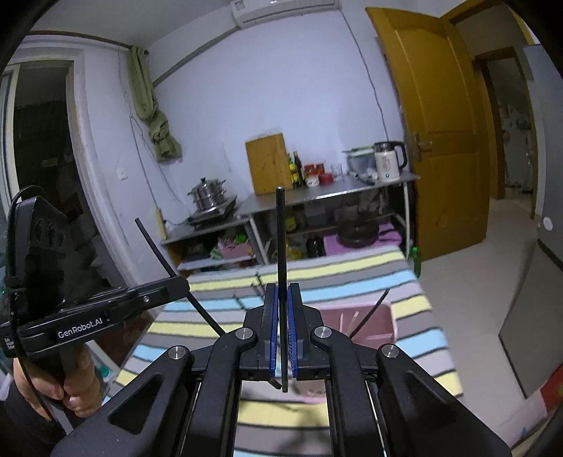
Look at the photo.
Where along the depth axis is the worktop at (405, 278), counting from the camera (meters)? 0.474 meters
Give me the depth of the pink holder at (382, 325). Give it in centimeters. 27.6 centimeters
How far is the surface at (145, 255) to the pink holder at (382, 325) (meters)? 1.515 meters
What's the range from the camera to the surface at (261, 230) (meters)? 1.512 meters
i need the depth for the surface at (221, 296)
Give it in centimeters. 63.8 centimeters
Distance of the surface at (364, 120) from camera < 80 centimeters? No
